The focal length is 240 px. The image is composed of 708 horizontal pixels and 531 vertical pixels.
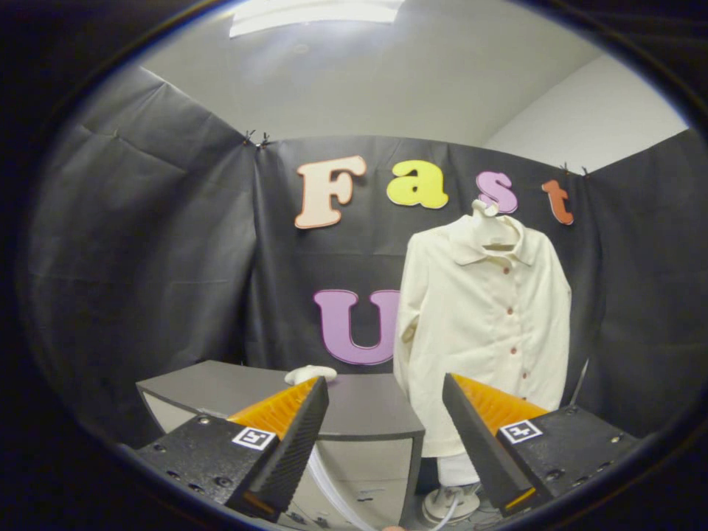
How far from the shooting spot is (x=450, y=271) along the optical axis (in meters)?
0.45

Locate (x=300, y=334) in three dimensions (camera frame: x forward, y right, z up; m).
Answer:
(0.768, -0.184, -0.260)

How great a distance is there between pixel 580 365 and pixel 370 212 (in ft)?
4.06

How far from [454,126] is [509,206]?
1.86m

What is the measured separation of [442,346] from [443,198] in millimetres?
643

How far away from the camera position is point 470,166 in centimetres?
86.5

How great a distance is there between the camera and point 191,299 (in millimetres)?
568

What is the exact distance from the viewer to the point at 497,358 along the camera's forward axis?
1.262 feet

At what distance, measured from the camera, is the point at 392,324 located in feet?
2.47

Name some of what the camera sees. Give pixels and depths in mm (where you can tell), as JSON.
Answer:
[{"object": "pale hose", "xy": [333, 490]}, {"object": "grey table", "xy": [367, 413], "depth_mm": 325}, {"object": "cream button-front shirt", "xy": [490, 324], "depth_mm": 408}]

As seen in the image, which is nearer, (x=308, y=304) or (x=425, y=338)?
(x=425, y=338)

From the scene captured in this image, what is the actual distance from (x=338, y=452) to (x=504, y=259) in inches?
20.15

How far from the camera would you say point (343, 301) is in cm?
77.6

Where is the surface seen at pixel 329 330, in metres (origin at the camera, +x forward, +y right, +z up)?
(0.766, -0.085, -0.243)

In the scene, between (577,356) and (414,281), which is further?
(577,356)

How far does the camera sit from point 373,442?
0.25 meters

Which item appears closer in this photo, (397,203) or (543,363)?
(543,363)

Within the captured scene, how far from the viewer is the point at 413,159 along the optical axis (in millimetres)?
874
